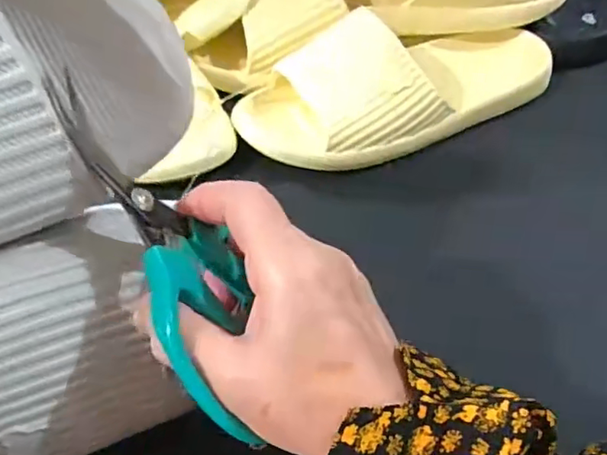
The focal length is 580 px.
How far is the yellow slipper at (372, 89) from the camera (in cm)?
42.3
